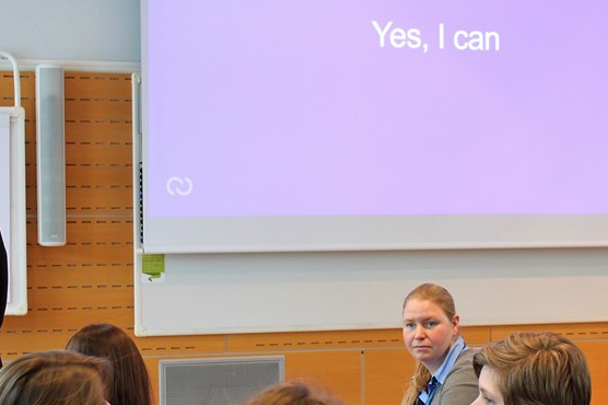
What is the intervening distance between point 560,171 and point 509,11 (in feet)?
3.11

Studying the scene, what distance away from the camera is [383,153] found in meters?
4.78

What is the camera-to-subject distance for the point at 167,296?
15.0 feet

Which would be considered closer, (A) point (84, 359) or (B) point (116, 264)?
(A) point (84, 359)

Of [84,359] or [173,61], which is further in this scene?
[173,61]

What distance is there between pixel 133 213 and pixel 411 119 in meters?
1.59

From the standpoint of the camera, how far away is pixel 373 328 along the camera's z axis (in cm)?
480

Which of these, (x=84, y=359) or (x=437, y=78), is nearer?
(x=84, y=359)

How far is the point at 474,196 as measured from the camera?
16.0 ft

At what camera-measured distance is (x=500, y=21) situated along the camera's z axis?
16.3 ft

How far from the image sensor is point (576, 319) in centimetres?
507

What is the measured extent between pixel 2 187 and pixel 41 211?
223mm

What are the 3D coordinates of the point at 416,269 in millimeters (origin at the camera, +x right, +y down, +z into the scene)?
(621, 373, 4843)

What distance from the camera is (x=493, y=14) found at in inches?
195

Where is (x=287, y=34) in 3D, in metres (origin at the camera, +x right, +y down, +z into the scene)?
(-0.09, -0.89, 4.69)

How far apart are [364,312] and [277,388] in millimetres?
3568

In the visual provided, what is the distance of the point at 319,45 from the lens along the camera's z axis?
4734 mm

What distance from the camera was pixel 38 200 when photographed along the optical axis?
440 cm

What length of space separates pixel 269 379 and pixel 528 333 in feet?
9.57

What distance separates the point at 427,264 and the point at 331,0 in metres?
1.53

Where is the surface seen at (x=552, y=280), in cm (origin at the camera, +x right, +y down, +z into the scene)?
(143, 45, 504)
